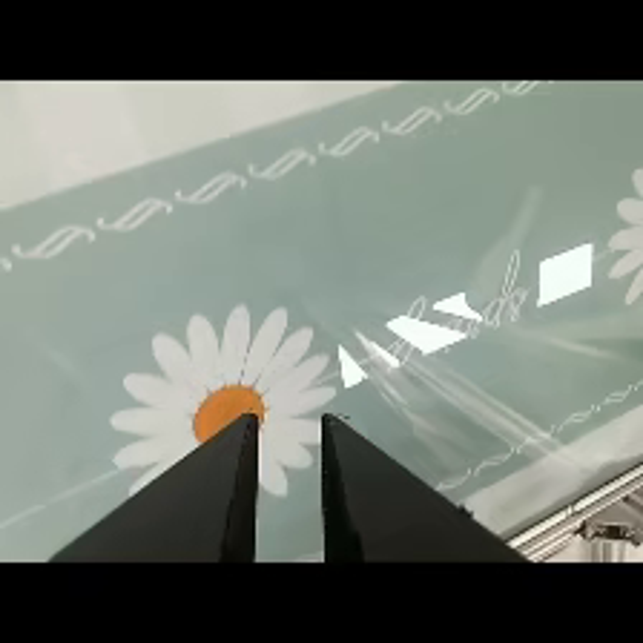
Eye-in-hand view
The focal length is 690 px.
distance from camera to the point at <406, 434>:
16 in
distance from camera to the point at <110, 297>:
12 in
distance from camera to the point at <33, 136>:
10 in
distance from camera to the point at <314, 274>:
13 in
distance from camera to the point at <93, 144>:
11 in
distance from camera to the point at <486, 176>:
14 in
